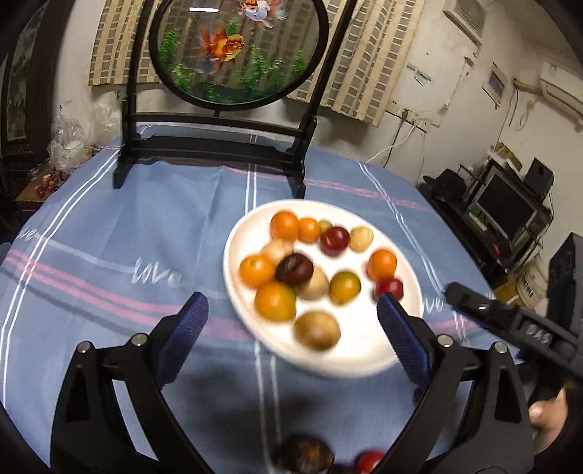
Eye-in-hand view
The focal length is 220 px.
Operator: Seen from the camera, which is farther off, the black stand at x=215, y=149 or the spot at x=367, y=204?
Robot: From the camera's viewpoint, the farther of the black stand at x=215, y=149 and the spot at x=367, y=204 is the spot at x=367, y=204.
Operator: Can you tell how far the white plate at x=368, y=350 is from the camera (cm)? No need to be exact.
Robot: The white plate at x=368, y=350 has a depth from the camera of 21 cm.
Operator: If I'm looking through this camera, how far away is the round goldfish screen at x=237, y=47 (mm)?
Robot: Looking through the camera, the round goldfish screen at x=237, y=47 is about 264 mm away.
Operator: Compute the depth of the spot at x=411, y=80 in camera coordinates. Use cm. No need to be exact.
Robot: In camera coordinates, the spot at x=411, y=80 has a depth of 85 cm.
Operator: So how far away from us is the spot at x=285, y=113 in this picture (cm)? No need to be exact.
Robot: Looking through the camera, the spot at x=285, y=113 is about 94 cm away.
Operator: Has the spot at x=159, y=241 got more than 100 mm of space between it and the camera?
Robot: yes
